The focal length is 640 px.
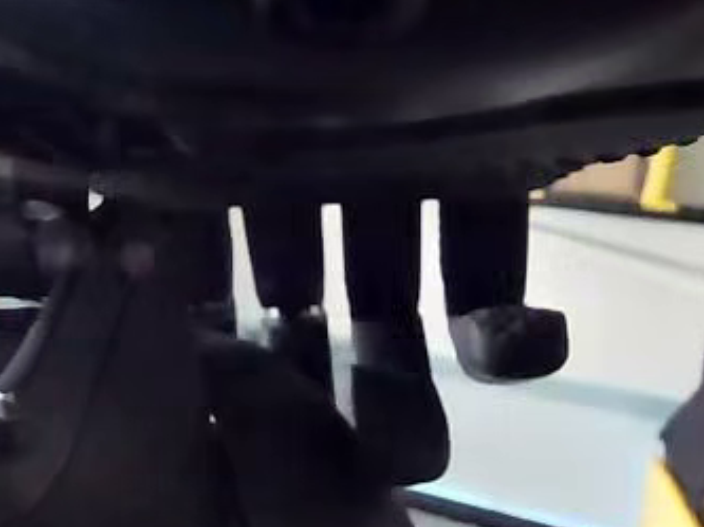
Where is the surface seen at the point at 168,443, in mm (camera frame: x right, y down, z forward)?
(-18, 18, 61)

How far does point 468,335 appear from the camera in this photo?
123 mm

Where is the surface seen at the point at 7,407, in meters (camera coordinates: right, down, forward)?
(-0.027, 0.011, 0.047)

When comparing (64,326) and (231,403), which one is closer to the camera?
(64,326)

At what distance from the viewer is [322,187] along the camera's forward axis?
0.064m

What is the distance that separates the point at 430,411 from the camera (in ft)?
0.368

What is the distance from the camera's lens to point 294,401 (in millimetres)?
84

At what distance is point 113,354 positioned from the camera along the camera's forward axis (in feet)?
0.188

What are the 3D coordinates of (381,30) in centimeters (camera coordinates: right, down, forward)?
(0.2, -1.8, 5.3)

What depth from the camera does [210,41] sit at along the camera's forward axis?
2.04 inches

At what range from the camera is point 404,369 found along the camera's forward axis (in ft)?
0.383

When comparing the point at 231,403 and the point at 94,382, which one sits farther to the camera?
the point at 231,403

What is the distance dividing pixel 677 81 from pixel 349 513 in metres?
0.057

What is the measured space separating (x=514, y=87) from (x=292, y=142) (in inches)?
0.79

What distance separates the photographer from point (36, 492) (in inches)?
1.92

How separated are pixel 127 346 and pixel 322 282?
0.073 m

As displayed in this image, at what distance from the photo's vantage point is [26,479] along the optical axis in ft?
0.157

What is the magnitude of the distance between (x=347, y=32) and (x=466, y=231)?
66mm

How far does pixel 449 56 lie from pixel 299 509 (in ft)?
0.167

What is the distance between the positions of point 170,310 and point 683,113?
0.055 m
